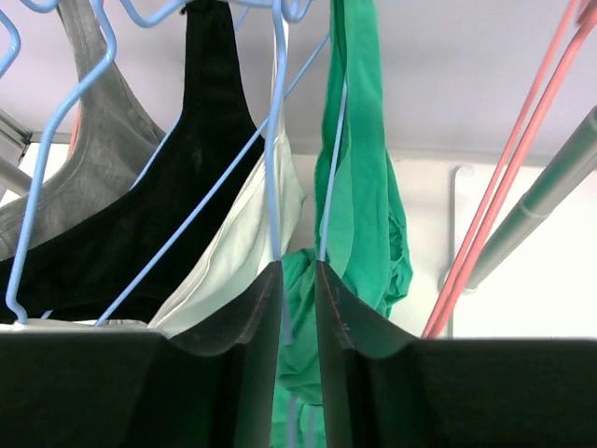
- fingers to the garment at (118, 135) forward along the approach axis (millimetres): 224
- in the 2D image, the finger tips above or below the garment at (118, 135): below
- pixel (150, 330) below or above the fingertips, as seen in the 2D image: below
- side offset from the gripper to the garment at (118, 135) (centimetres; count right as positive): -18.2
